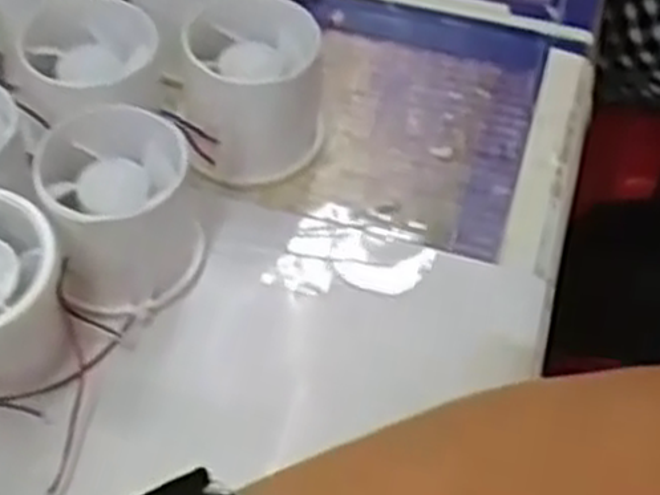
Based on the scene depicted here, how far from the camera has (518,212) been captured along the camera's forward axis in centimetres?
40.3

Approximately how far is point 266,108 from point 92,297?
9.2 cm

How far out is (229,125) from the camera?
1.237 ft

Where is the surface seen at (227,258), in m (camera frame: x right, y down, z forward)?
(-0.037, 0.004, 0.377)

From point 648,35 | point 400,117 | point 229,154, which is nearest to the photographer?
point 229,154

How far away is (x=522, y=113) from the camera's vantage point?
435mm

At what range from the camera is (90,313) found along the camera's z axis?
0.352 metres

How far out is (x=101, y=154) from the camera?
1.157 feet

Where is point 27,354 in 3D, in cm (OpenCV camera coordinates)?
(-9.8, 3.5, 33.1)

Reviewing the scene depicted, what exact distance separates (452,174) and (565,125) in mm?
54

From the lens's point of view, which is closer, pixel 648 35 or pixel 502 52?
pixel 502 52

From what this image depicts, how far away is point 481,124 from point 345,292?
0.339 feet

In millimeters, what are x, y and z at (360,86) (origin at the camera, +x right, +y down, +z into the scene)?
(12, -67, 439)

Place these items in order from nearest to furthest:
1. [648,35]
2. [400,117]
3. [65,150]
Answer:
[65,150]
[400,117]
[648,35]

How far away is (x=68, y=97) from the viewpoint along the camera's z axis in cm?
36.4

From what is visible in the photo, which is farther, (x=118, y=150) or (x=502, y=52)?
(x=502, y=52)

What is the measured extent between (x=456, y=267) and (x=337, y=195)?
5.4 cm

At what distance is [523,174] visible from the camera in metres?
0.411

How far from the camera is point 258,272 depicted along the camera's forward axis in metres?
0.376

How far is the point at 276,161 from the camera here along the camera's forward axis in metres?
0.397

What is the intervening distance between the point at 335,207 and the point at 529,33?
0.136 m

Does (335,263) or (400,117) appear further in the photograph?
(400,117)
